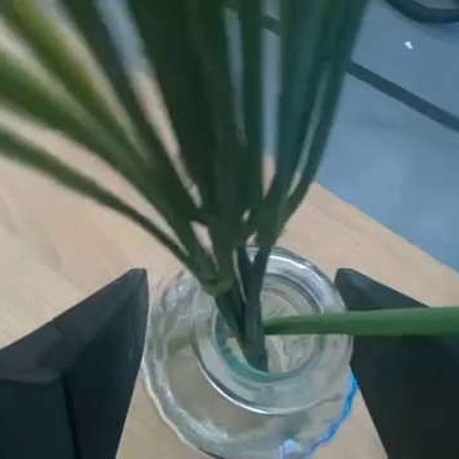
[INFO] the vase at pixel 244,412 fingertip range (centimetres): 3.0
